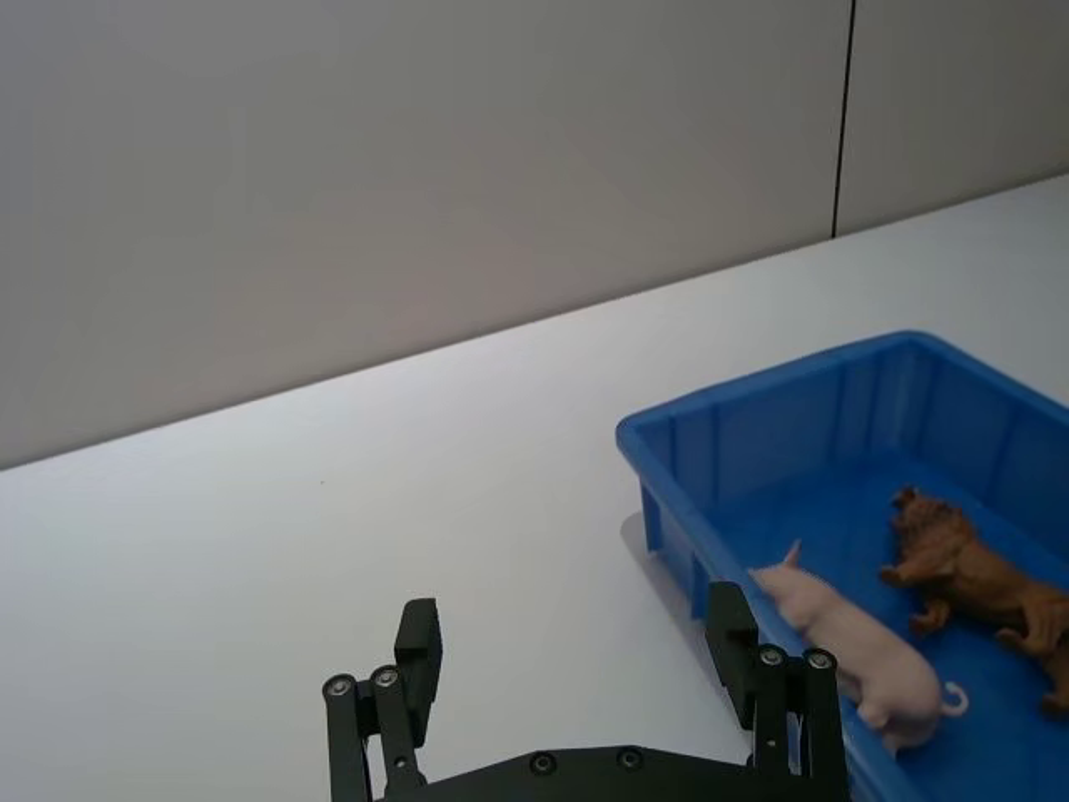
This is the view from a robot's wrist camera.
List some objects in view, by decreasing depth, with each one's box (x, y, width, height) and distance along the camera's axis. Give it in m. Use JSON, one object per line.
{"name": "blue plastic bin", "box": [616, 332, 453, 470], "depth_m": 0.357}
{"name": "brown toy lion", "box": [880, 488, 189, 227], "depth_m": 0.273}
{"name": "pink toy pig", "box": [750, 541, 219, 214], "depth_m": 0.231}

